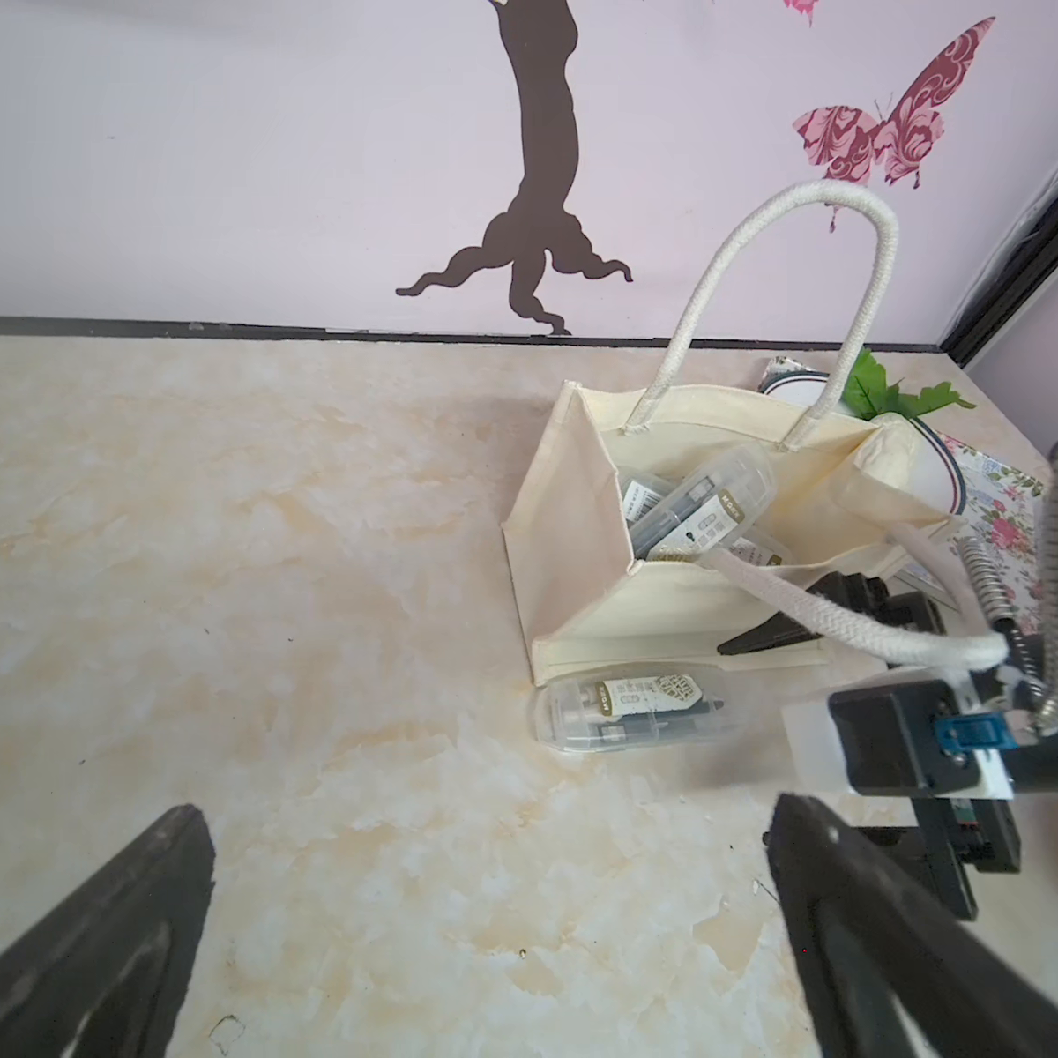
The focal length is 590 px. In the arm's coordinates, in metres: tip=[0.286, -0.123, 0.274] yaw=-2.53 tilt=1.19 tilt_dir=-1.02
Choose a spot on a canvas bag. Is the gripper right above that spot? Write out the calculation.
Canvas bag: at (609, 607)
Going straight down, the gripper lands at: (402, 988)
Gap right in the picture ≈ 0.097 m
Gap up in the picture ≈ 0.154 m
Picture right, in the arm's axes = (cos(yaw), sin(yaw)) = (cos(-2.53), sin(-2.53)) = (-0.819, -0.574)
Picture up, in the arm's axes = (-sin(yaw), cos(yaw)) = (0.574, -0.819)
Move = gap right × picture right + gap up × picture up = 0.097 × (-0.819, -0.574) + 0.154 × (0.574, -0.819) = (0.009, -0.182) m
Target = tip + move = (0.286, -0.123) + (0.009, -0.182) = (0.295, -0.305) m
Distance to move = √(0.009² + (-0.182)²) = 0.182 m
Lined up (within 0.02 m)? 0.182 ≥ 0.02, so no
